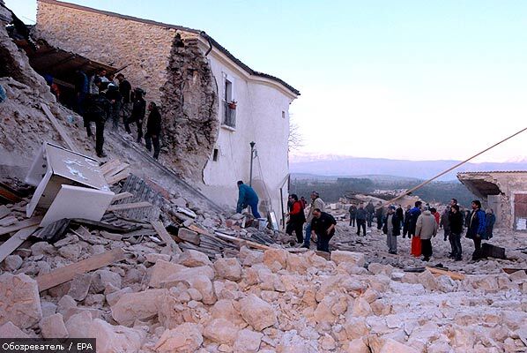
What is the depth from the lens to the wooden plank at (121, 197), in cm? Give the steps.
Edge pixels: (112, 200), (132, 194)
Real span across the line of sight ≈ 38.8 cm
Span in the image = sqrt((132 - 112)^2 + (200 - 194)^2) = 21 px
Focal length ≈ 450 px
Distance from the camera = focal length * real span / span in the image = 450 * 38.8 / 21 = 831.4 cm
